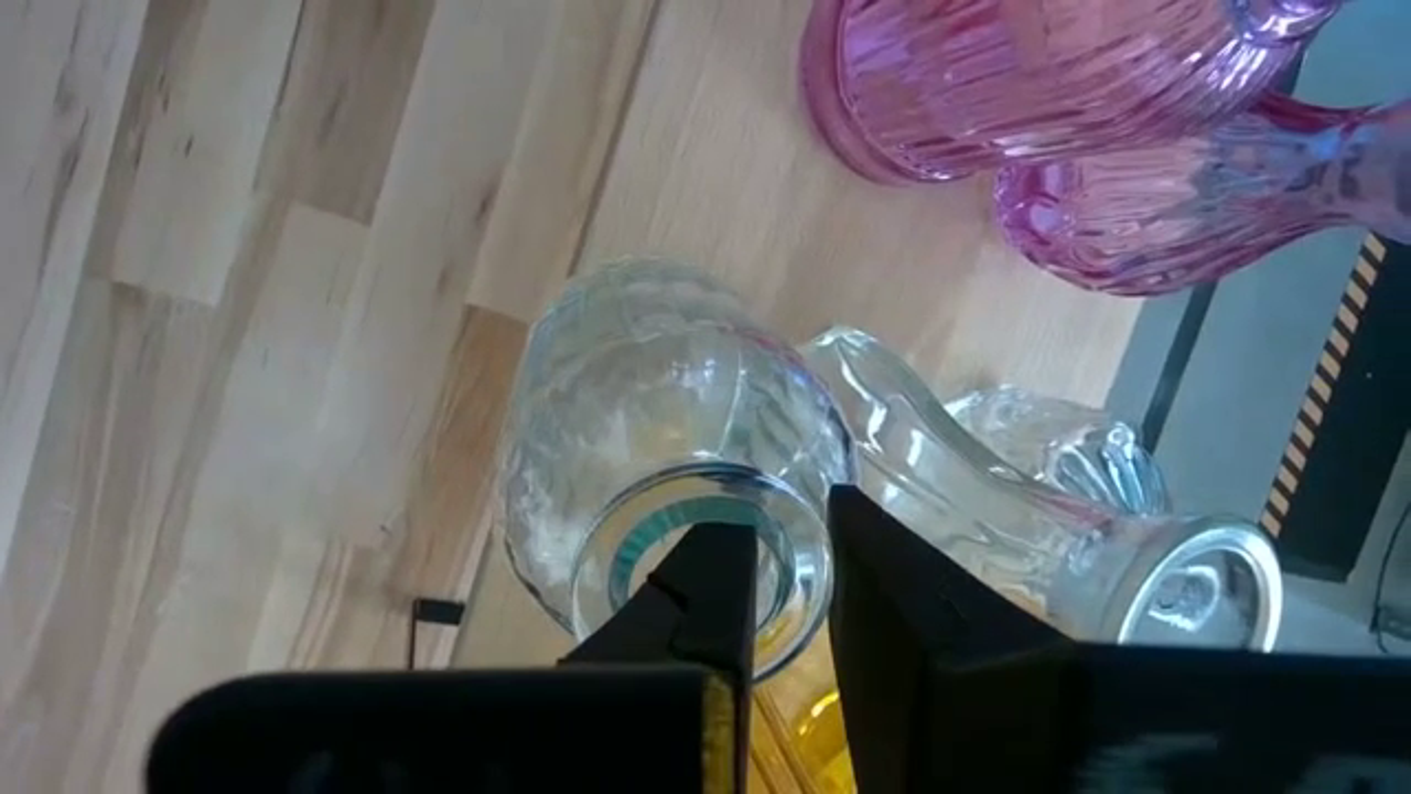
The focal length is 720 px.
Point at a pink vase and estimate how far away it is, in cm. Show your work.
Location: (957, 87)
Opposite edges: (805, 91), (1259, 91)
Size in pixels = 1259 - 805 = 454 px
Actual size: about 10.3 cm
Depth = focal length * actual size / size in pixels = 720 * 10.3 / 454 = 16.3 cm
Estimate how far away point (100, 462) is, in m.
0.276
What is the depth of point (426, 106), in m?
0.292
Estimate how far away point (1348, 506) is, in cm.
200.9
